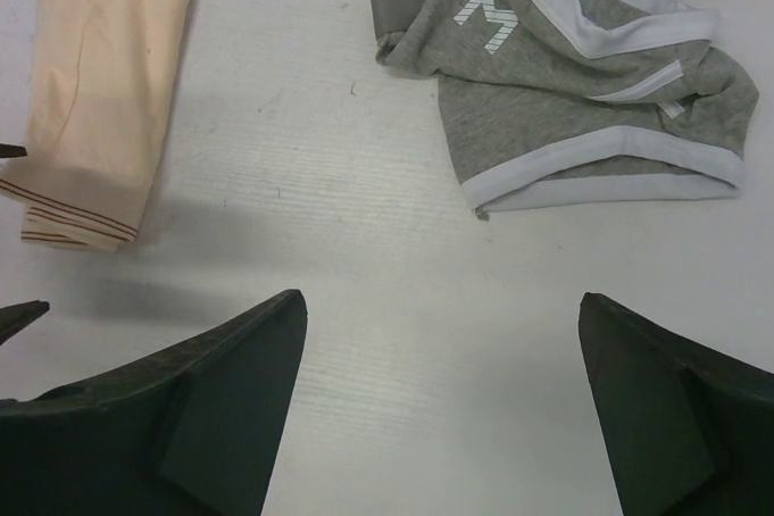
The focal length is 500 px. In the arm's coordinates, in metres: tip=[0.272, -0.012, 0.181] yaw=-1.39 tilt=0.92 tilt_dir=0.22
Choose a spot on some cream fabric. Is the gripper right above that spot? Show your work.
Cream fabric: at (111, 15)
Going straight down, the gripper lands at: (461, 281)
Gap right in the image ≈ -0.241 m
Gap up in the image ≈ 0.184 m
Image right, in the arm's axes = (cos(yaw), sin(yaw)) = (cos(-1.39), sin(-1.39)) = (0.180, -0.984)
Image up, in the arm's axes = (-sin(yaw), cos(yaw)) = (0.984, 0.180)
Move = gap right × image right + gap up × image up = -0.241 × (0.180, -0.984) + 0.184 × (0.984, 0.180) = (0.138, 0.270) m
Target = tip + move = (0.272, -0.012) + (0.138, 0.270) = (0.410, 0.258) m
Distance to move = √(0.138² + 0.270²) = 0.303 m
Lined up (within 0.02 m)? 0.303 ≥ 0.02, so no
